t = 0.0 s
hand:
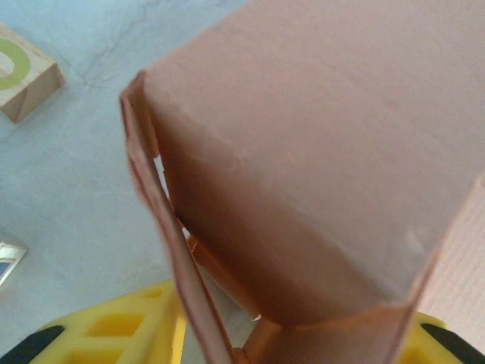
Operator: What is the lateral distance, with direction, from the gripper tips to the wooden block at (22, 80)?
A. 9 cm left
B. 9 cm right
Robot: A. 9 cm left
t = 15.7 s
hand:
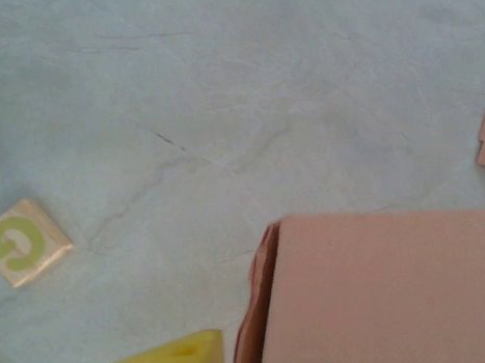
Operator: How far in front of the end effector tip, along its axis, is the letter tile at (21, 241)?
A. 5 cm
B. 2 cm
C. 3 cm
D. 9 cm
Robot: D. 9 cm
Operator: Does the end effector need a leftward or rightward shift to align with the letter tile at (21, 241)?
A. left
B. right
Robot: A. left
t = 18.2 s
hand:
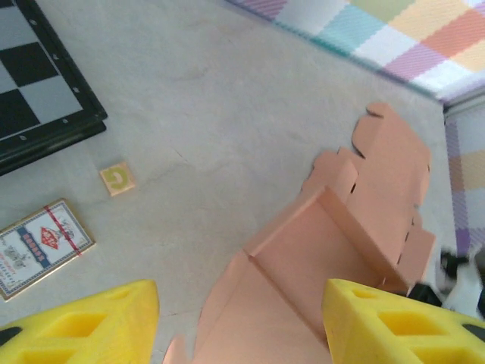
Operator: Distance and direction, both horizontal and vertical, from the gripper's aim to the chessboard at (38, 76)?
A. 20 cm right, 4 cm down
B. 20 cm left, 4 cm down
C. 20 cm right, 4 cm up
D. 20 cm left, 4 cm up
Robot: D. 20 cm left, 4 cm up
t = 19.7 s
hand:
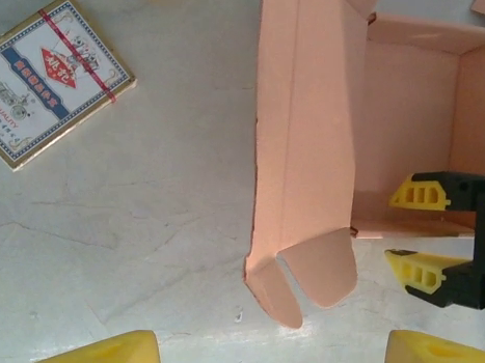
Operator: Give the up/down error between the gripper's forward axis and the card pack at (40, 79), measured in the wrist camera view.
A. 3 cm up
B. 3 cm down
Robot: A. 3 cm up
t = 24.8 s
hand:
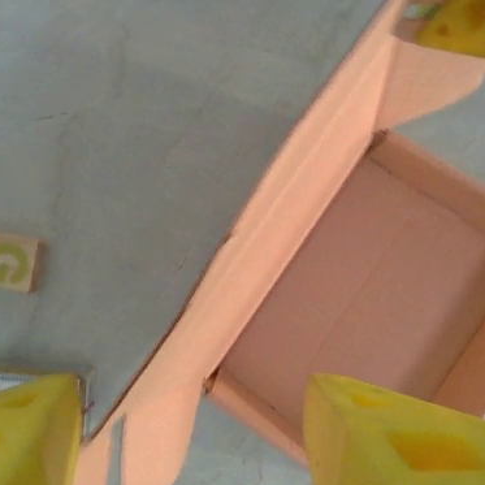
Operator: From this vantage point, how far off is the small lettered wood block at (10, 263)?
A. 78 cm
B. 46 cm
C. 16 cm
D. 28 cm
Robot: D. 28 cm
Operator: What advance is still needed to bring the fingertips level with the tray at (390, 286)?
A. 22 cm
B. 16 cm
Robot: B. 16 cm
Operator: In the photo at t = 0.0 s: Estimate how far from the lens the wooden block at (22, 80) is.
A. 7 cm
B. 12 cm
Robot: B. 12 cm
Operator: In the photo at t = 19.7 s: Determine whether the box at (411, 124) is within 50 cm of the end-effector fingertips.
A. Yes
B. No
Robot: A. Yes
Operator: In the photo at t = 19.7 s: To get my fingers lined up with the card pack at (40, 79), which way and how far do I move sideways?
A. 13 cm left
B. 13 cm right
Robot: A. 13 cm left
